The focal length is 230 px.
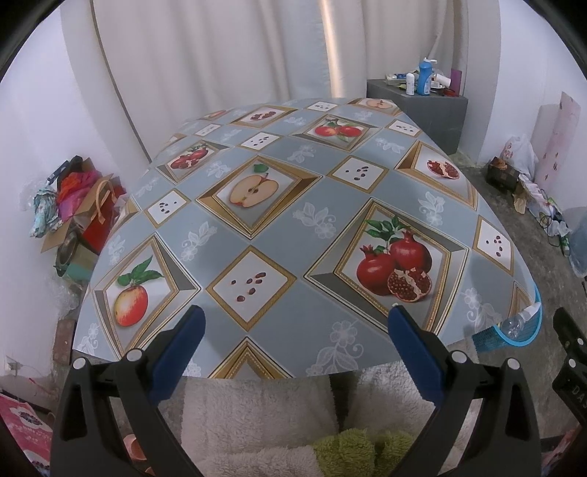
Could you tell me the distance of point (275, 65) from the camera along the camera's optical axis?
0.887 metres

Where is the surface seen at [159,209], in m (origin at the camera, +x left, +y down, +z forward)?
(0.212, -0.048, 0.312)

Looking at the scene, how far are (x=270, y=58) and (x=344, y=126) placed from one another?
2.745ft

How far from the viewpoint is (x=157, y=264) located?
0.794 feet

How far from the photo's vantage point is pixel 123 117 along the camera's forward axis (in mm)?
889

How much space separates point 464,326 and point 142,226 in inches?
16.61

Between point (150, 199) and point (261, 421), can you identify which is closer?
point (261, 421)

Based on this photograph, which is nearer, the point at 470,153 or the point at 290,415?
the point at 290,415

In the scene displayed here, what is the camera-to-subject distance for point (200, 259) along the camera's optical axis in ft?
0.785

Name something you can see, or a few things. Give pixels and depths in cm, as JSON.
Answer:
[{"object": "table", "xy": [294, 228], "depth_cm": 25.0}]

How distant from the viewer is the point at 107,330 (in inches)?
7.34

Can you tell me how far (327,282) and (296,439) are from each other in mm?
155

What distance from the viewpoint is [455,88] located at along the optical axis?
0.779 m

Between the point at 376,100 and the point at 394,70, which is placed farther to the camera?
the point at 394,70

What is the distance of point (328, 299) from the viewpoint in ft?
0.626

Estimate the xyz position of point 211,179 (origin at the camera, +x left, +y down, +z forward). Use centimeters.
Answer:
(13.3, -9.6, 34.1)

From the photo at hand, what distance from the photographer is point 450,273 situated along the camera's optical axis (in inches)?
7.22

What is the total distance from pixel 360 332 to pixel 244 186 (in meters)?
0.243
